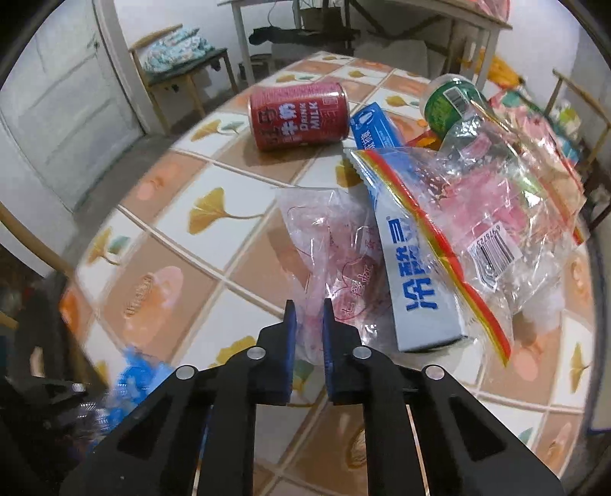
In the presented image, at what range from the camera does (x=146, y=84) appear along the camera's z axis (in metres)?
0.823

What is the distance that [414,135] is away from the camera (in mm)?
250

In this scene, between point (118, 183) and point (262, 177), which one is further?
point (118, 183)

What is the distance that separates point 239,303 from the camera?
160 millimetres

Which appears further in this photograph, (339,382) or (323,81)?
(323,81)

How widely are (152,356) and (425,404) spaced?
0.601 feet

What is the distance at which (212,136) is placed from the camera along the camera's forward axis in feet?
0.851

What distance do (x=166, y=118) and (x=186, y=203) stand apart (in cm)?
143.4

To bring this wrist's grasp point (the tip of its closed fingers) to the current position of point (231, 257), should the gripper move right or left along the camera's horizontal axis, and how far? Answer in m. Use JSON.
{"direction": "left", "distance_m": 0.064}

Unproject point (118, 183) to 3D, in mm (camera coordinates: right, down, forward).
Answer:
(-1188, -411, 1032)

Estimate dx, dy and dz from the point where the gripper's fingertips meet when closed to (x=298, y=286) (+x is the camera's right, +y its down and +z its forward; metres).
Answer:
(-0.010, -0.011, 0.036)

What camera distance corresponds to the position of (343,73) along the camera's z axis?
0.367m

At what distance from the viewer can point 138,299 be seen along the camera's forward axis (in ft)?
0.521

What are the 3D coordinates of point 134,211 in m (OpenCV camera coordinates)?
(-0.196, -0.043, 0.203)

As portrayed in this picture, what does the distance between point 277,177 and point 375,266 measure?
13.0 centimetres

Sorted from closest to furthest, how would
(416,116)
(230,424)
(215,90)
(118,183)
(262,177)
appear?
(230,424) < (262,177) < (416,116) < (118,183) < (215,90)

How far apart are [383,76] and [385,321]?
18.31 inches

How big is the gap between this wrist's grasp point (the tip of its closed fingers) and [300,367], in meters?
0.040

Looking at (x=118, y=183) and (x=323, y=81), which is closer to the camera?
(x=323, y=81)

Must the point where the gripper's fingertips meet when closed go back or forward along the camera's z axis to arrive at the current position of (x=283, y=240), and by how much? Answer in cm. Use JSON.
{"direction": "forward", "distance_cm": 5.4}

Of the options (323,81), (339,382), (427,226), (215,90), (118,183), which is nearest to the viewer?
(339,382)

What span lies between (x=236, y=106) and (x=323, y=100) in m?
0.192

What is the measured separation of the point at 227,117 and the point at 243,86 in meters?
1.476

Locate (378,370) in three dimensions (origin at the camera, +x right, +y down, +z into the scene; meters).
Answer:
(0.021, 0.039, 0.067)

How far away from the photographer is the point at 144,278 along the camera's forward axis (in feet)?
0.552

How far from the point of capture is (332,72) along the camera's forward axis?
1.210 feet

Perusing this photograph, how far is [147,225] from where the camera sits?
0.636 ft
